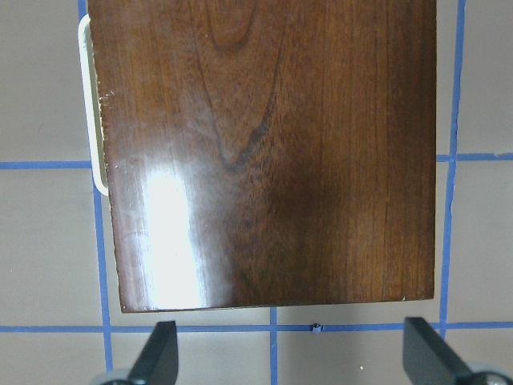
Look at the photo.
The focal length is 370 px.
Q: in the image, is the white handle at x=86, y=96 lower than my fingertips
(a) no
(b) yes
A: (a)
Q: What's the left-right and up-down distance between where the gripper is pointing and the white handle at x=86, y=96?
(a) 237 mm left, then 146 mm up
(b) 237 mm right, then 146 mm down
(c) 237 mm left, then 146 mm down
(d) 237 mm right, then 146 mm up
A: (a)
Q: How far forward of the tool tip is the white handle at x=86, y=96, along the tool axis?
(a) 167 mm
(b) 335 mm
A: (b)
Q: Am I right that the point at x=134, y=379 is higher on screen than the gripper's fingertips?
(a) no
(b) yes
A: (a)
